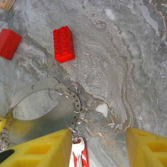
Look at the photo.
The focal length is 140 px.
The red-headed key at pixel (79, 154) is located 13 cm from the end effector's fingertips.
